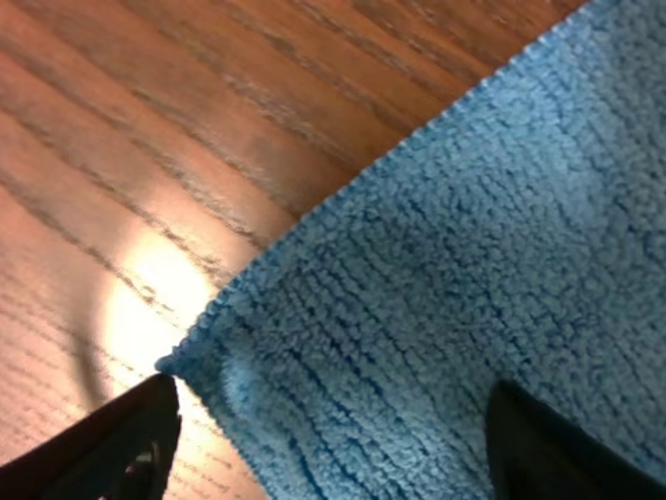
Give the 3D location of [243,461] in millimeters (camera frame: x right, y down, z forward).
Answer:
(-22, 51, 108)

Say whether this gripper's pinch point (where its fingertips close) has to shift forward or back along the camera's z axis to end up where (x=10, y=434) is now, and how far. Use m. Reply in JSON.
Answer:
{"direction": "forward", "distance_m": 0.019}

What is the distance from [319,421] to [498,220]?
5.9 centimetres

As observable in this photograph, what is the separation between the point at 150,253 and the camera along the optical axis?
100 millimetres

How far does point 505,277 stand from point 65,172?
98 millimetres

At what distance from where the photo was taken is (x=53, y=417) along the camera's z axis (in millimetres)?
112

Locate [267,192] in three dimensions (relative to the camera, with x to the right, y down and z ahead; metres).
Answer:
(-0.014, -0.012, 0.095)

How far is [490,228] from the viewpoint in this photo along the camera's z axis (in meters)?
0.092

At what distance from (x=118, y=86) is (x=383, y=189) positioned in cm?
6.0

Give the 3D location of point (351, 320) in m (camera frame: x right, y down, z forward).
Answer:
(0.004, 0.015, 0.098)

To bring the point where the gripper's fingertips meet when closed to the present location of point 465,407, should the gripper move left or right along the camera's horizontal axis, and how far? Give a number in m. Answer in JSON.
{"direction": "right", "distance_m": 0.030}

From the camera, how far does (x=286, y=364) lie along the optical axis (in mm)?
101

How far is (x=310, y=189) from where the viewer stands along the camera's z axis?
3.70 inches

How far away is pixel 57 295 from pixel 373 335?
0.074 metres

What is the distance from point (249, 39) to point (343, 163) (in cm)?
3.1

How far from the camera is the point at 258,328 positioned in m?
0.100

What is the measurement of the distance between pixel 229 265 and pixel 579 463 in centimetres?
7.3

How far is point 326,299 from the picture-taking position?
9.7cm

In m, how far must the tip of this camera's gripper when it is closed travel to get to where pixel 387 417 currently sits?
0.015

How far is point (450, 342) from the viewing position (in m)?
0.097

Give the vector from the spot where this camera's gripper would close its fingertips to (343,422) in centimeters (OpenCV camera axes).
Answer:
(0.3, 0.5, 0.8)

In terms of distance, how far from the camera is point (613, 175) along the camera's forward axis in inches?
3.44

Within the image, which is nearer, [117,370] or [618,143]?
[618,143]
